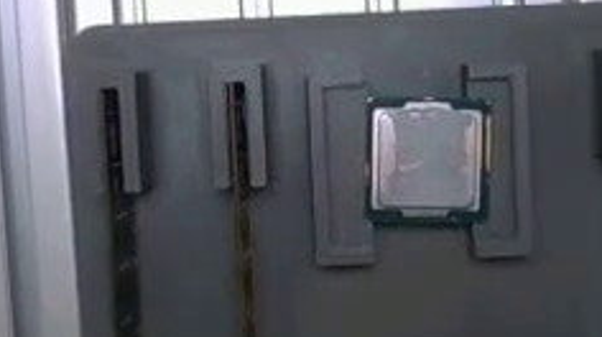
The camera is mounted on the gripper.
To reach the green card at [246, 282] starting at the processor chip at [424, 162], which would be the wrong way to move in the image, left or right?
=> Right.
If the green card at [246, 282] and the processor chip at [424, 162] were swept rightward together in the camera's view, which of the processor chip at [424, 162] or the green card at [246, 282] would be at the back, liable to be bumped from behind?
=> The green card.
